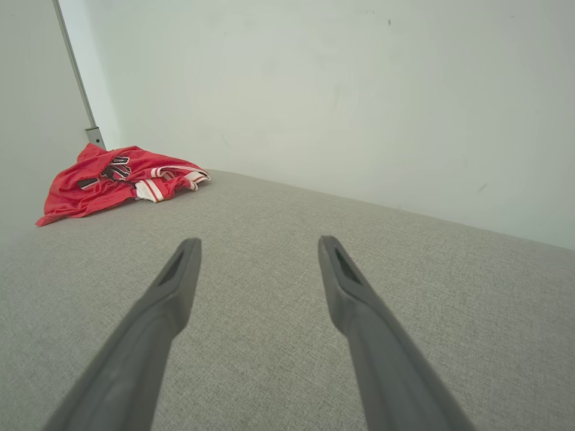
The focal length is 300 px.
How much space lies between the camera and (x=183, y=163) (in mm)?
519

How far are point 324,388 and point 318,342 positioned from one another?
0.034 meters

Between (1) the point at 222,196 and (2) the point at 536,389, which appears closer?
(2) the point at 536,389

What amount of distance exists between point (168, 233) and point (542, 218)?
0.552m

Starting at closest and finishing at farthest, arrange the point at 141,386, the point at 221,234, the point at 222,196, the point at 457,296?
the point at 141,386, the point at 457,296, the point at 221,234, the point at 222,196

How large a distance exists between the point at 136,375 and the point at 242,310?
188 mm

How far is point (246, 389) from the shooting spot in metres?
0.185

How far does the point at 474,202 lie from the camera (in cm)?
50.8

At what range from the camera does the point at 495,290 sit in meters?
0.252

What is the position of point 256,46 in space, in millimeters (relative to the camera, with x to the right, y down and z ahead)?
(-65, -354, 634)

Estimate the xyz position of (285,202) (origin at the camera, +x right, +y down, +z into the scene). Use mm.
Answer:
(-3, -19, 429)

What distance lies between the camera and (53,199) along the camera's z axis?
0.469 m

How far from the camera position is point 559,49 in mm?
392

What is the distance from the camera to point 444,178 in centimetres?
52.1

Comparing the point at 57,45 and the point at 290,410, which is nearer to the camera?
the point at 290,410

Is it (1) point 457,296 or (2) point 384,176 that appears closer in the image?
(1) point 457,296

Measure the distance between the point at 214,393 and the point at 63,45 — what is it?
1157mm

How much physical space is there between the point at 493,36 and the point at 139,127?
3.144 ft

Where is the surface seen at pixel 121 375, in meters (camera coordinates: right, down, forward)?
(-0.035, 0.034, 0.057)

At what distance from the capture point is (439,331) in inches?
8.44

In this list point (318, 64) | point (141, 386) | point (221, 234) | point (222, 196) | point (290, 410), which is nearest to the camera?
point (141, 386)

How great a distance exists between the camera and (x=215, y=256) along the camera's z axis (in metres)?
0.310

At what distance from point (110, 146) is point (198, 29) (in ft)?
1.990
